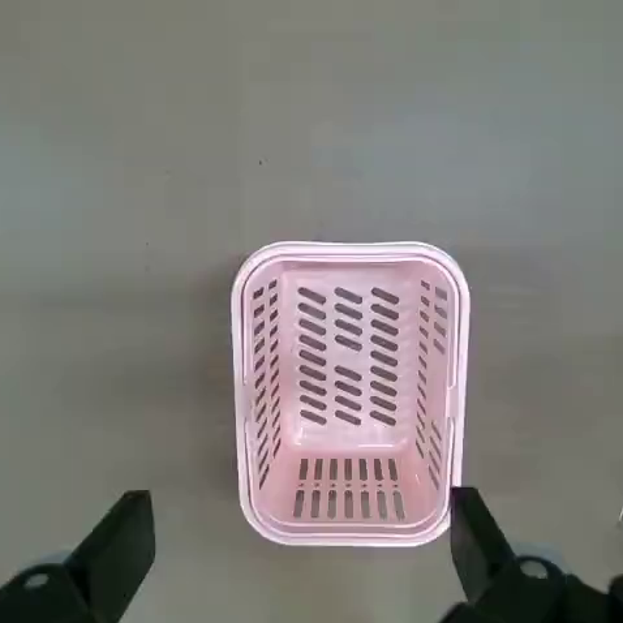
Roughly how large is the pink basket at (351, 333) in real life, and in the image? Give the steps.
Actual span ≈ 27.3 cm
Opposite edges: (350, 245), (350, 544)
Span in the image = 544 − 245 = 299 px
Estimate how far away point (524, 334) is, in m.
0.58
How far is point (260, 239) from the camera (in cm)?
56.3
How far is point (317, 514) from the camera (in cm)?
50.5
